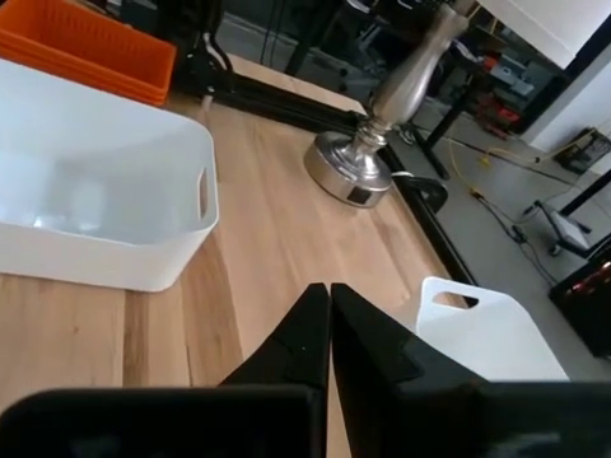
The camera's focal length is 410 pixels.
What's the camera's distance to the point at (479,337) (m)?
roughly 0.431 m
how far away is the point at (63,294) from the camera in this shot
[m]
roughly 0.282 m
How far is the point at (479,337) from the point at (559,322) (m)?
roughly 2.380 m
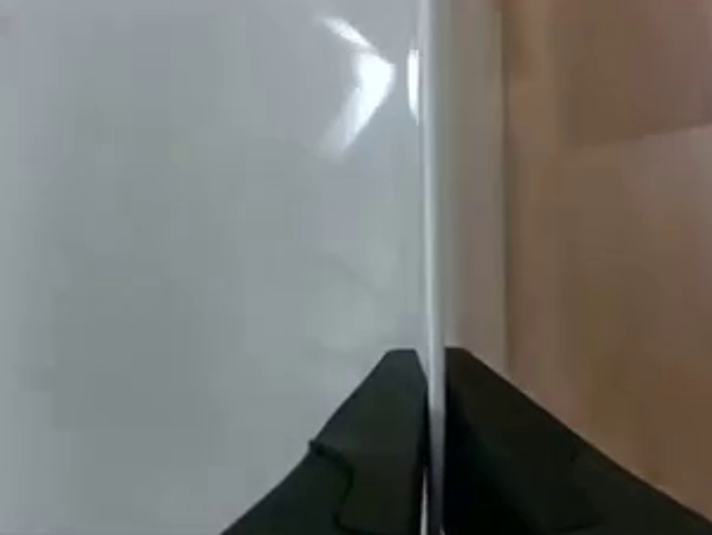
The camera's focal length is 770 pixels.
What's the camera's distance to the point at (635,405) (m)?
roughly 0.182 m
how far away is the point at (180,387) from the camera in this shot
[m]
roughly 0.205 m
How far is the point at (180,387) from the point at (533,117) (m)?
roughly 0.117 m
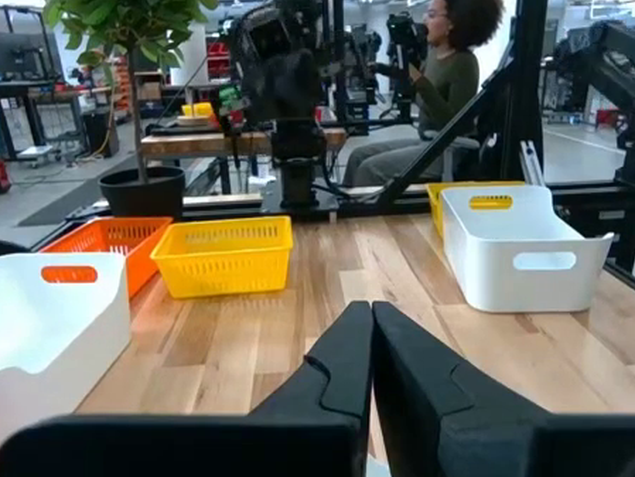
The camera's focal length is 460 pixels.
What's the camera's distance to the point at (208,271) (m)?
roughly 0.531 m
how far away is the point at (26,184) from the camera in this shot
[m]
roughly 4.816 m
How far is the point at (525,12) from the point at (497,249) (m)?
roughly 0.447 m
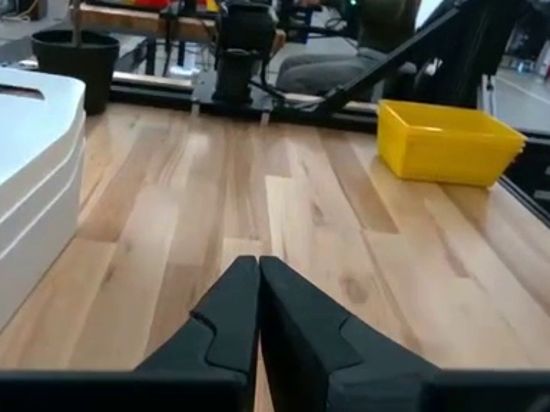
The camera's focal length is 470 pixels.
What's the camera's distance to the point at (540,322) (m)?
roughly 0.405 m
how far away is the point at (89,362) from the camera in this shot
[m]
roughly 0.281 m
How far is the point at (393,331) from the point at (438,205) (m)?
roughly 0.258 m
